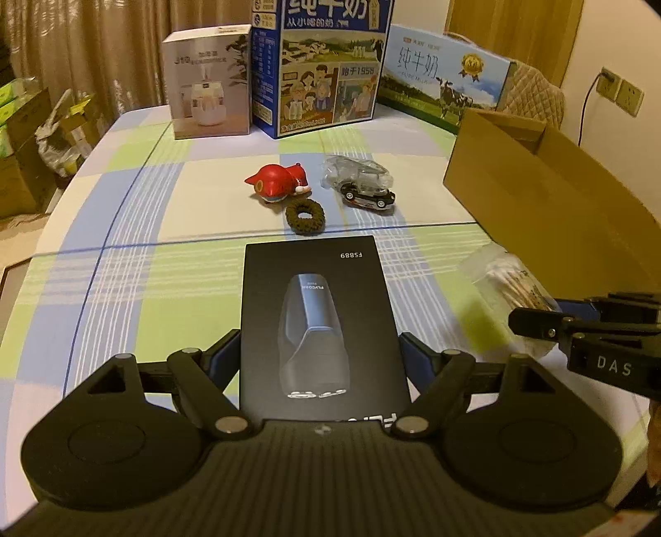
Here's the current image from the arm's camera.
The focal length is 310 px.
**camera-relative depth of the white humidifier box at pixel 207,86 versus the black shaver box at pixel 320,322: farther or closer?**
farther

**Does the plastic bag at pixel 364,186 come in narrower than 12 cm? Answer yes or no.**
yes

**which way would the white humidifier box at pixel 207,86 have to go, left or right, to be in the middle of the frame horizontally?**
right

